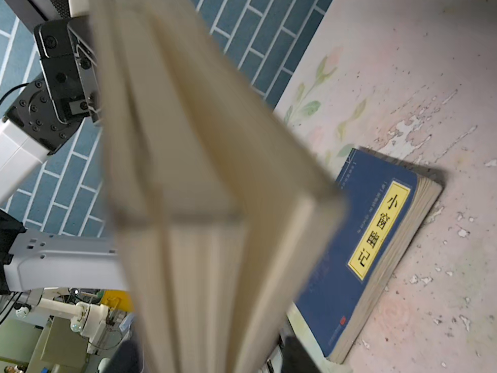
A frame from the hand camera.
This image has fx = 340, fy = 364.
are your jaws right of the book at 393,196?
No.
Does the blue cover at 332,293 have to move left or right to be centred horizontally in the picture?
Left.
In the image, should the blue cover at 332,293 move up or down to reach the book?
Up.
